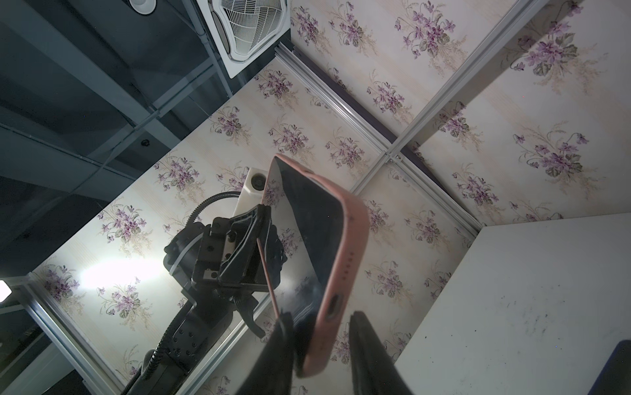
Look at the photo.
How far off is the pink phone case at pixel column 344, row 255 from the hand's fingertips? 3.8cm
